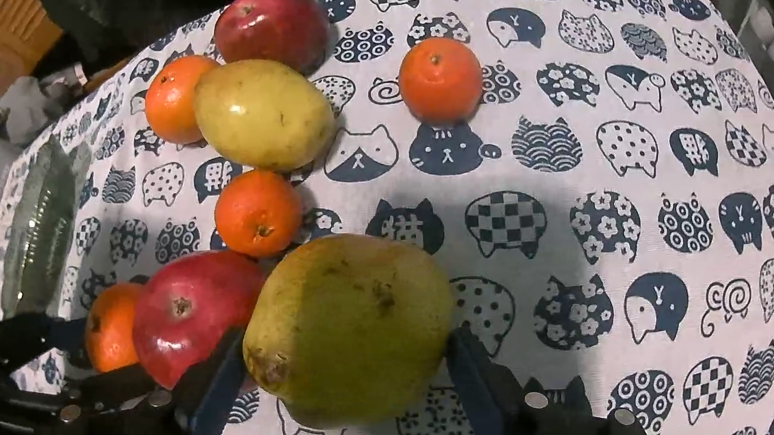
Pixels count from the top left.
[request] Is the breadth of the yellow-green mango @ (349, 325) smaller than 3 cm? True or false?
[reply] false
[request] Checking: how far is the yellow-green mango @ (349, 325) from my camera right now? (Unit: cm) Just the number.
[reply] 9
